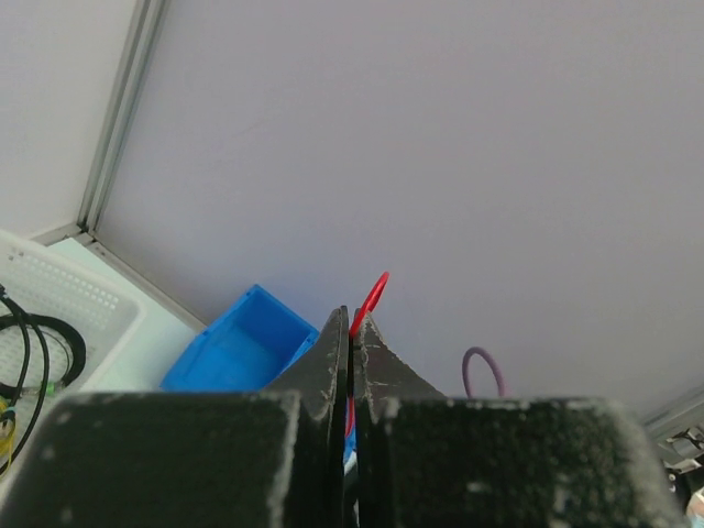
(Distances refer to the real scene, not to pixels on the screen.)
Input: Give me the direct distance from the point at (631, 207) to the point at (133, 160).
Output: ~83.0 cm.
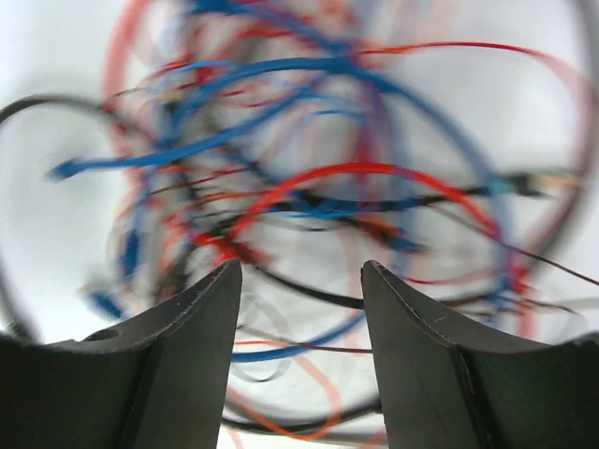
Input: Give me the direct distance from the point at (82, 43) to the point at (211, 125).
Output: ~11.0 cm.
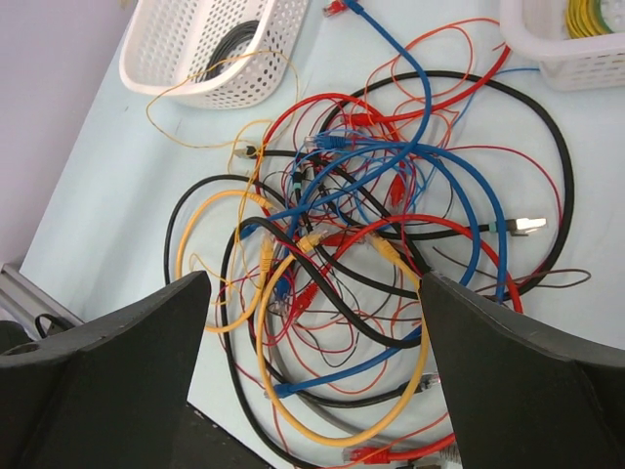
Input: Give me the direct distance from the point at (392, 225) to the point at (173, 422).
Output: ~27.4 cm.
